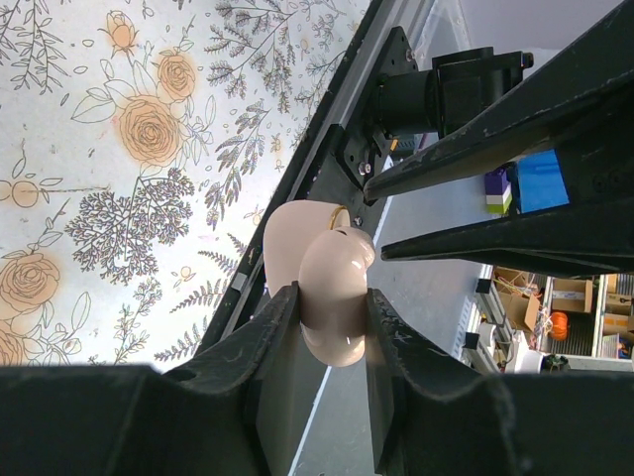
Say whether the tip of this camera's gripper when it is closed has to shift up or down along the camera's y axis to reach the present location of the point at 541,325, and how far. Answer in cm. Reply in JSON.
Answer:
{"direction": "down", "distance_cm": 69.8}

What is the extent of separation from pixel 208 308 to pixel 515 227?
23.2cm

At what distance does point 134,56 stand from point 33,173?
8.9 cm

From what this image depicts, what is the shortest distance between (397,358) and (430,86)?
38.1cm

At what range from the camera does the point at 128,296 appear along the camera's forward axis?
0.838 ft

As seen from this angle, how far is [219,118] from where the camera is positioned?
0.302 m

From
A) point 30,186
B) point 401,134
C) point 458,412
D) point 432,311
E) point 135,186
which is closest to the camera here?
point 458,412

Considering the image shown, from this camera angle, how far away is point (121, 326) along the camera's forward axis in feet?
0.829

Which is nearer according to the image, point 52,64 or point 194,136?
point 52,64

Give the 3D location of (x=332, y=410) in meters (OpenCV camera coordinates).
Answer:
(0.016, 0.174, 0.428)

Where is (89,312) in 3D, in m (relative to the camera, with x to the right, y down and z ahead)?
(-0.125, 0.041, 0.238)

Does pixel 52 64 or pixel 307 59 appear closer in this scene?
pixel 52 64

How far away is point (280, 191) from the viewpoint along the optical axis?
358 millimetres

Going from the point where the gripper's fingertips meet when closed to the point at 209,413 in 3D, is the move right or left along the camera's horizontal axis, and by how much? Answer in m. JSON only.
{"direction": "left", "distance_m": 0.016}

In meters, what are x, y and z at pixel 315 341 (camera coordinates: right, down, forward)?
(0.000, 0.035, 0.142)

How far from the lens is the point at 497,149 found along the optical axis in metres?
0.129

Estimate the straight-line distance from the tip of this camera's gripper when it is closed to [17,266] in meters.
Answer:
0.161

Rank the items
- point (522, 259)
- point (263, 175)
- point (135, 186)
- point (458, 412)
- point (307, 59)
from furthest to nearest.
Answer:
point (307, 59) > point (263, 175) > point (135, 186) > point (522, 259) > point (458, 412)

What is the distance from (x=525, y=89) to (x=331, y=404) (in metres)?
0.375

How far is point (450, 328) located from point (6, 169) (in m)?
0.635

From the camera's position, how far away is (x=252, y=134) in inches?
12.88

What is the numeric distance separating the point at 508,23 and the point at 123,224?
2.197 feet

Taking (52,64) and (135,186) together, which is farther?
(135,186)

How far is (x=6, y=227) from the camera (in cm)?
20.6

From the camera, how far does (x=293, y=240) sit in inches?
6.06

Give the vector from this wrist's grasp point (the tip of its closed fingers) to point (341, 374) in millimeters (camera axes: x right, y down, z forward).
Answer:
(20, 120, 287)

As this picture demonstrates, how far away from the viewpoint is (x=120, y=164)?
0.813ft
